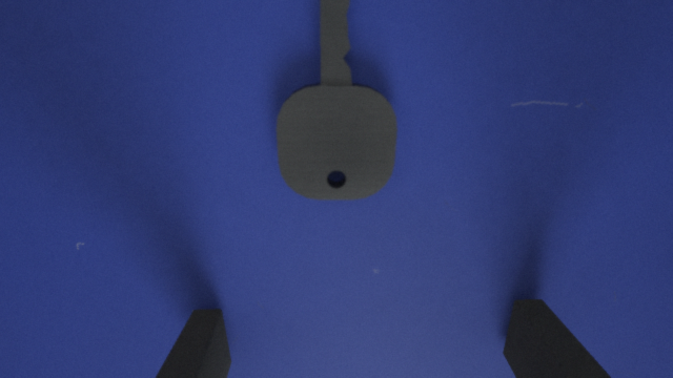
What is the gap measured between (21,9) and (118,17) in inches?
0.65

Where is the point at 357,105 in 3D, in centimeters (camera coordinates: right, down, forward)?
(0.4, -1.6, 6.9)

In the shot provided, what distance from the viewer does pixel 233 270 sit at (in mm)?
88

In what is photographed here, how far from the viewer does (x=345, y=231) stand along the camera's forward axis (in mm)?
84

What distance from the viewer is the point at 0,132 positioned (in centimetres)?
7.3

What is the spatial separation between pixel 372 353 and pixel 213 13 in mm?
91

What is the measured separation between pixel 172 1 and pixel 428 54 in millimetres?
47

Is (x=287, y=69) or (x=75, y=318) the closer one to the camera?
(x=287, y=69)

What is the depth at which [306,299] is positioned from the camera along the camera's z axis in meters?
0.092

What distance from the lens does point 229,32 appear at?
66mm

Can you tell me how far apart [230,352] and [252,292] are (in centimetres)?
2.2

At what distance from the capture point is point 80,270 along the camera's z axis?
8.7 centimetres

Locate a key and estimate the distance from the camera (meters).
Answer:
(335, 125), 0.070 meters

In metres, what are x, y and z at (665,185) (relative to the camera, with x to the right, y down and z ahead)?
(0.073, -0.001, 0.081)

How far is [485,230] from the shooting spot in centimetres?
8.5

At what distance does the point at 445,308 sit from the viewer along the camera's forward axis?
0.095m
